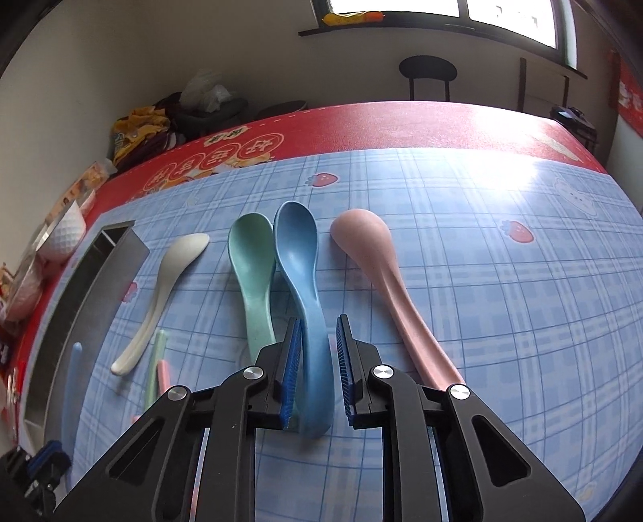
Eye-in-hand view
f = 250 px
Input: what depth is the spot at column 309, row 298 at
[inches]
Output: 5.4 inches
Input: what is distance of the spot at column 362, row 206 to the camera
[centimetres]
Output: 19.3 centimetres
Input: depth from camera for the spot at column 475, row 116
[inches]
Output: 11.1 inches
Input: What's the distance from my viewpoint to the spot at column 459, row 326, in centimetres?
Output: 11.8 centimetres
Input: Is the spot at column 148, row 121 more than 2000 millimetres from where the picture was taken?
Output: no
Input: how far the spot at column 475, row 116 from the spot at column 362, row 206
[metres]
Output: 0.302 metres
